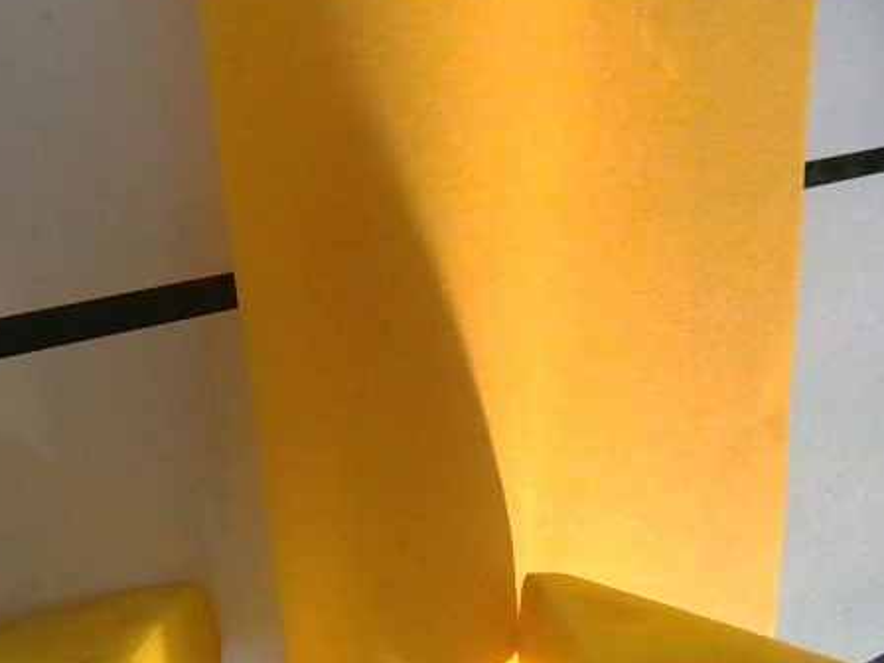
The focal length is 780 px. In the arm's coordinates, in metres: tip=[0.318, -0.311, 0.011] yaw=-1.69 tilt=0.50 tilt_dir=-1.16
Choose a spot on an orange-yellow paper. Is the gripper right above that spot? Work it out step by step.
Orange-yellow paper: at (512, 68)
Going straight down, the gripper lands at: (350, 602)
Error right in the image ~ 0.020 m
Error up in the image ~ 0.063 m
Image right, in the arm's axes = (cos(yaw), sin(yaw)) = (cos(-1.69), sin(-1.69)) = (-0.119, -0.993)
Image up, in the arm's axes = (-sin(yaw), cos(yaw)) = (0.993, -0.119)
Move = error right * image right + error up * image up = 0.020 * (-0.119, -0.993) + 0.063 * (0.993, -0.119) = (0.060, -0.027) m
New position = tip + move = (0.318, -0.311) + (0.060, -0.027) = (0.378, -0.338) m
Distance to move = sqrt(0.060**2 + (-0.027)**2) = 0.066 m
Lined up (within 0.02 m)? 0.066 >= 0.02, so no
